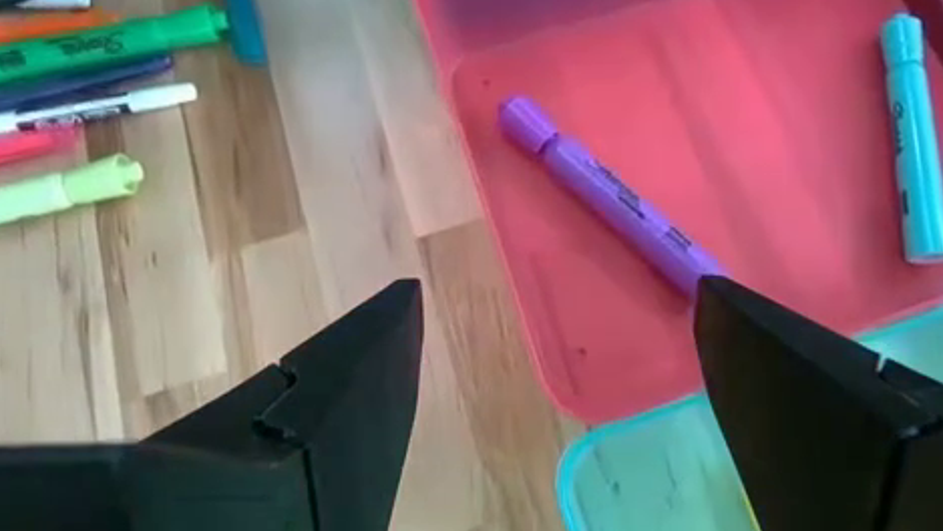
1. Suppose a light puff of air blows the purple marker @ (614,202) slightly toward the camera's right. Do the purple marker @ (614,202) and the teal marker @ (913,141) end up further apart or closer together?
closer together
2. If the gripper moved right, as seen from its wrist camera, would that carry it toward the teal marker @ (913,141)?
yes
